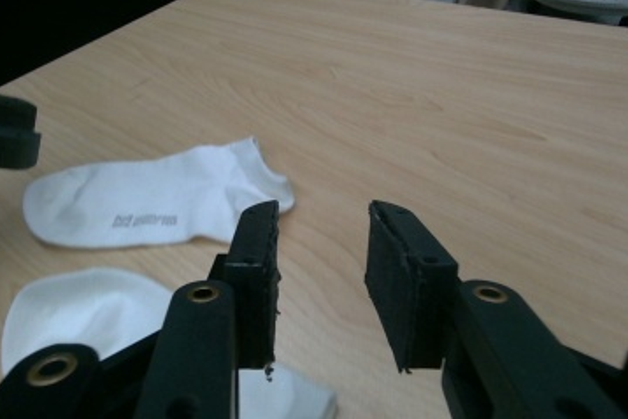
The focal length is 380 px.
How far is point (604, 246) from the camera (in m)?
0.193
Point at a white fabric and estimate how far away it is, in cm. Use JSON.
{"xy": [95, 307], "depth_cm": 19.8}
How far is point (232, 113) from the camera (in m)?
0.315
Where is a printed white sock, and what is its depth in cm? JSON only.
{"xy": [107, 204], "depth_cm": 25.0}
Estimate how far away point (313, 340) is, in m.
0.179
